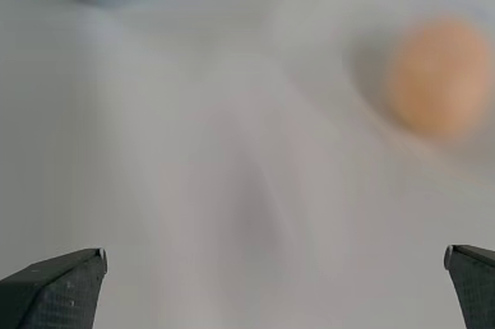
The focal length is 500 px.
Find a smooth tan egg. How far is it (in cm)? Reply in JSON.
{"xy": [443, 74], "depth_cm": 21.4}
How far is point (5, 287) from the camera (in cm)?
7.5
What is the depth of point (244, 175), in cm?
20.5
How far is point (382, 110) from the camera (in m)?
0.229
